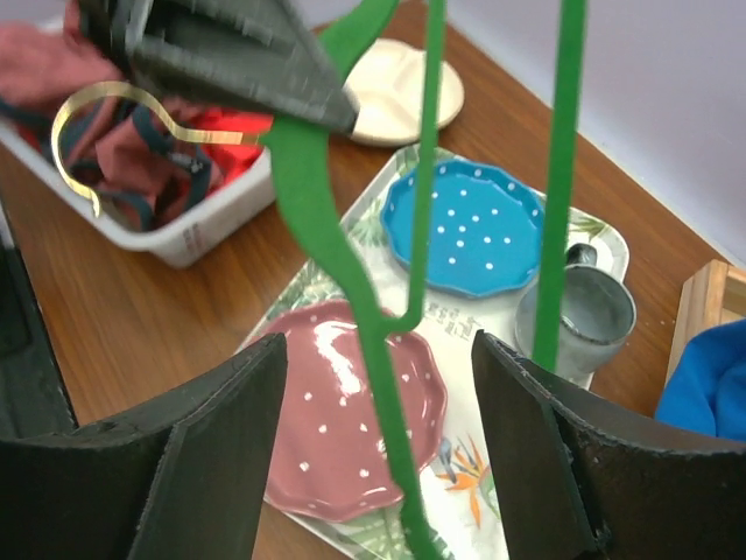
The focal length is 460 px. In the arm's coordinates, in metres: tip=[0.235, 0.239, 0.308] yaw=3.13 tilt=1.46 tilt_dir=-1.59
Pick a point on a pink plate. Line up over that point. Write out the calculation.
Pink plate: pixel (330, 467)
Spot straight below the gripper: (369, 398)
Error right in the picture ~ -0.021 m
Error up in the picture ~ 0.018 m, ignoring height (the point only appears below the landing spot because of the viewpoint)
Picture right, in the arm's axes = (cos(yaw), sin(yaw)) = (cos(3.13), sin(3.13)) = (-1.000, 0.012)
Picture up, in the arm's axes = (-sin(yaw), cos(yaw)) = (-0.012, -1.000)
Move = error right * picture right + error up * picture up = -0.021 * (-1.000, 0.012) + 0.018 * (-0.012, -1.000) = (0.021, -0.018) m
New position = tip + move = (0.235, 0.239) + (0.021, -0.018) = (0.256, 0.221) m
Length of the move = sqrt(0.021**2 + (-0.018)**2) = 0.028 m
Lined up already (within 0.02 m)? 0.028 >= 0.02, so no
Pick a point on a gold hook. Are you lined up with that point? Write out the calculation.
Gold hook: pixel (101, 90)
Spot straight below the gripper: (369, 398)
Error right in the picture ~ -0.248 m
Error up in the picture ~ 0.311 m
Picture right, in the arm's axes = (cos(yaw), sin(yaw)) = (cos(3.13), sin(3.13)) = (-1.000, 0.012)
Picture up, in the arm's axes = (-sin(yaw), cos(yaw)) = (-0.012, -1.000)
Move = error right * picture right + error up * picture up = -0.248 * (-1.000, 0.012) + 0.311 * (-0.012, -1.000) = (0.244, -0.314) m
New position = tip + move = (0.235, 0.239) + (0.244, -0.314) = (0.479, -0.075) m
Length of the move = sqrt(0.244**2 + (-0.314)**2) = 0.398 m
Lined up (within 0.02 m)? 0.398 >= 0.02, so no
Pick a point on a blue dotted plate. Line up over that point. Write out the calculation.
Blue dotted plate: pixel (487, 216)
Spot straight below the gripper: (369, 398)
Error right in the picture ~ 0.147 m
Error up in the picture ~ 0.301 m
Picture right, in the arm's axes = (cos(yaw), sin(yaw)) = (cos(3.13), sin(3.13)) = (-1.000, 0.012)
Picture up, in the arm's axes = (-sin(yaw), cos(yaw)) = (-0.012, -1.000)
Move = error right * picture right + error up * picture up = 0.147 * (-1.000, 0.012) + 0.301 * (-0.012, -1.000) = (-0.151, -0.299) m
New position = tip + move = (0.235, 0.239) + (-0.151, -0.299) = (0.084, -0.060) m
Length of the move = sqrt((-0.151)**2 + (-0.299)**2) = 0.335 m
Lined up already (within 0.02 m)? 0.335 >= 0.02, so no
